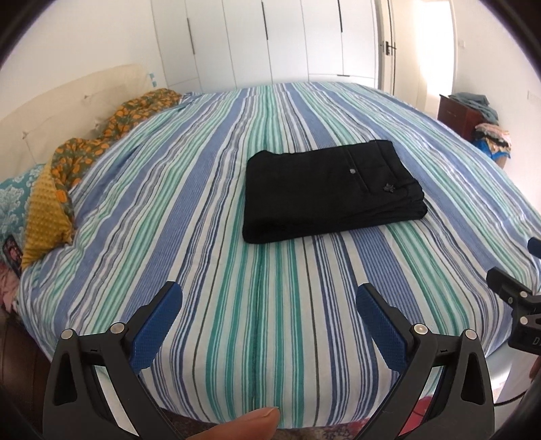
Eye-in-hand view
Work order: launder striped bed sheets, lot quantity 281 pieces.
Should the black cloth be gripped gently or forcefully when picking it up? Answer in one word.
Gently
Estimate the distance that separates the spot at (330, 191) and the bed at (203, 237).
8.5in
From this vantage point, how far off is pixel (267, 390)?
6.1in
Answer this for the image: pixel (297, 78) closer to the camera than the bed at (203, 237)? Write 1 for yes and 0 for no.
0
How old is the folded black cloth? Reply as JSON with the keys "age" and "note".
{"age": null, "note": "The photo can't show how old the cloth is."}
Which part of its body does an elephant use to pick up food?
An elephant picks up food with its trunk.
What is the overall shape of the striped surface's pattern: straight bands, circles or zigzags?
The pattern is made of straight, parallel bands.
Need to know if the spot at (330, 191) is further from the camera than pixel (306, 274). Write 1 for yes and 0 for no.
1
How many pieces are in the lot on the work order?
281 pieces
